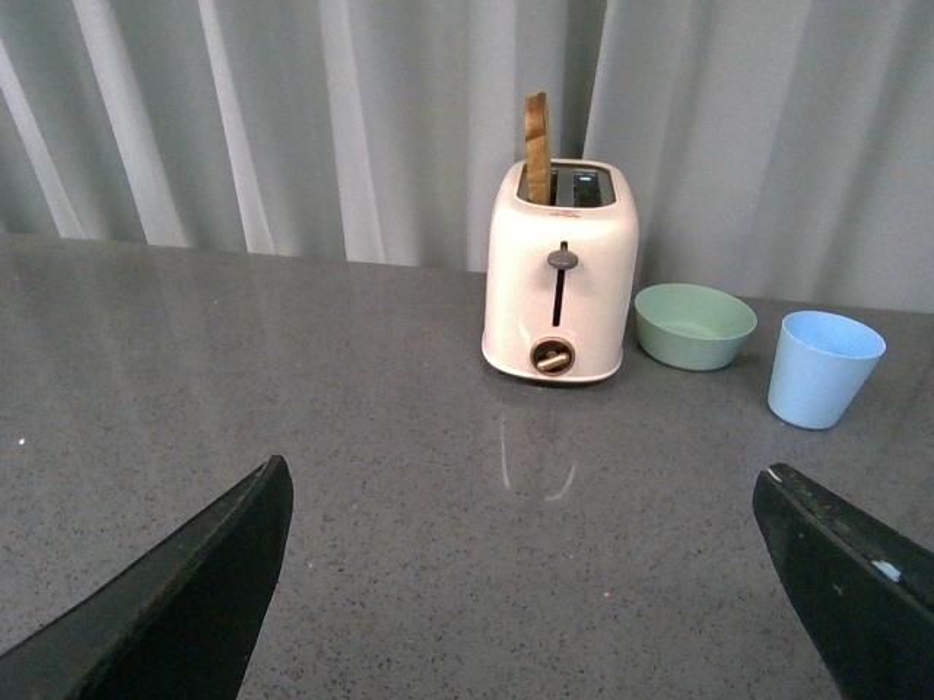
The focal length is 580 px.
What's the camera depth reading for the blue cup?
46.5 cm, roughly.
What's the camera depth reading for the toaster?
47.0 cm, roughly.
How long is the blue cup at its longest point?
I'd guess 10.6 cm.
